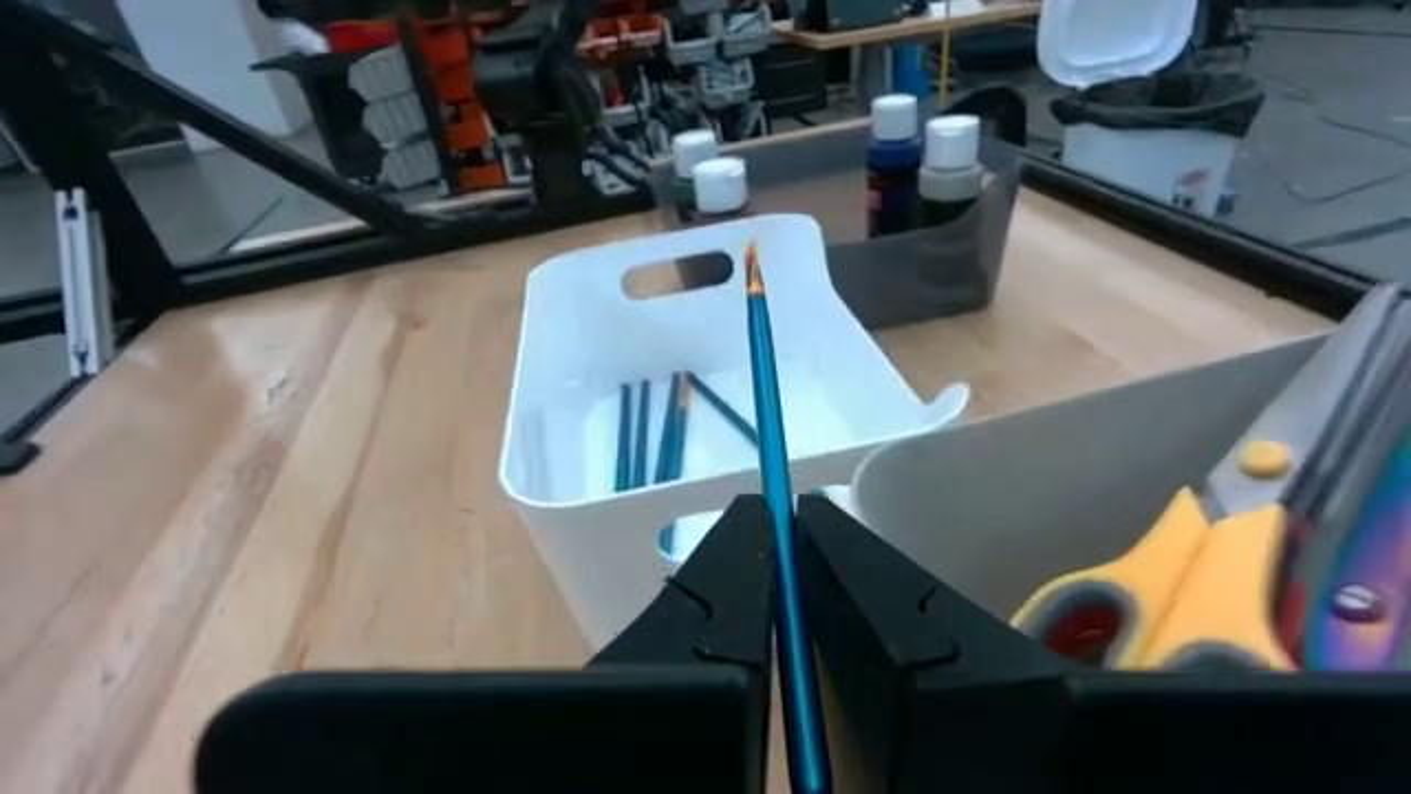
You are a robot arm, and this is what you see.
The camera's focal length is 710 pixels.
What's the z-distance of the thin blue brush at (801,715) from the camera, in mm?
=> 79 millimetres
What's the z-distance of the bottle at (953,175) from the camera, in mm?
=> 377 millimetres
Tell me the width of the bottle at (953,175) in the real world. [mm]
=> 32 millimetres
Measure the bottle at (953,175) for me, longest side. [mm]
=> 55 millimetres
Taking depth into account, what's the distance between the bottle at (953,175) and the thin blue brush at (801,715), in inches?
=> 14.0 inches
